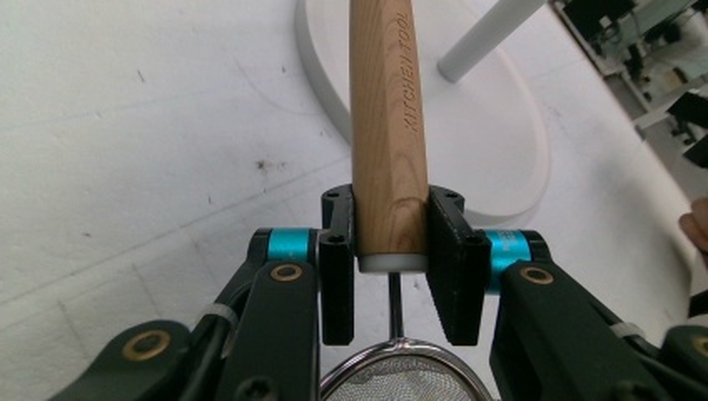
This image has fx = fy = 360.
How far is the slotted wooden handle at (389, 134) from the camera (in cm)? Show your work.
Real size ≈ 2.1 cm
Opposite edges: (353, 136), (423, 134)
Size in pixels = sqrt((423 - 353)^2 + (136 - 134)^2) = 70 px
Depth = focal length * real size / size in pixels = 360 * 2.1 / 70 = 10.8 cm
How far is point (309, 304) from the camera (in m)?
0.061
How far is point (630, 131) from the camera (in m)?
0.448
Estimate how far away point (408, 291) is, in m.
0.167
